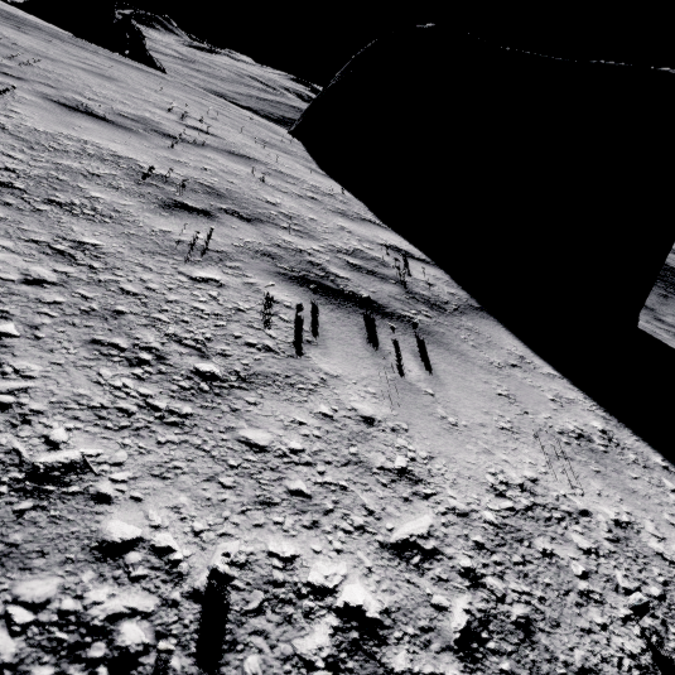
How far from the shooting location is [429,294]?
3.44 metres

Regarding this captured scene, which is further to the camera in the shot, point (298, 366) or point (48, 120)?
point (48, 120)

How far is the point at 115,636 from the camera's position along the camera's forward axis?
0.69 m

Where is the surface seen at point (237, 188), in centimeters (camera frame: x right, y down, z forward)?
(-98, -146, 399)

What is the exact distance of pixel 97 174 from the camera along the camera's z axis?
2.83 metres

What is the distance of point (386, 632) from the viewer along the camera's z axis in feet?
2.89

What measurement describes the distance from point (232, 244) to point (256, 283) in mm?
540

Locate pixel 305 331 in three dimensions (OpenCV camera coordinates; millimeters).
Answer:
(-160, -30, 2027)

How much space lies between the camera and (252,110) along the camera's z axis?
2434 inches

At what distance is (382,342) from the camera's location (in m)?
2.27

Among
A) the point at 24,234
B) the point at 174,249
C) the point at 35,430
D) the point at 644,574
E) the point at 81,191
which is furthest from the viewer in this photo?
the point at 81,191

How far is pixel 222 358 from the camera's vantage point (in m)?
1.55

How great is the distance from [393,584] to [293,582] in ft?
0.86

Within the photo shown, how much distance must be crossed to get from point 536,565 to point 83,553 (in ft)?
4.05

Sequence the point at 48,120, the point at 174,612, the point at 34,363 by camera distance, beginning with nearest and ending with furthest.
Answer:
1. the point at 174,612
2. the point at 34,363
3. the point at 48,120

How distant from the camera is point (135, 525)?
0.87m

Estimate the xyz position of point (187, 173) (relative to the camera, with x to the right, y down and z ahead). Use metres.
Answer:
(-1.39, -1.52, 3.75)

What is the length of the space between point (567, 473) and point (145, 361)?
179 cm

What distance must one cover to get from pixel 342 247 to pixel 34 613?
3.27 m

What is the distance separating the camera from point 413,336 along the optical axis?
2530 mm

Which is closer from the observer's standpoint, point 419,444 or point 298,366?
point 419,444

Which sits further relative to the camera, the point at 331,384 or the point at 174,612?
the point at 331,384

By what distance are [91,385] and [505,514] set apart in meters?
1.40
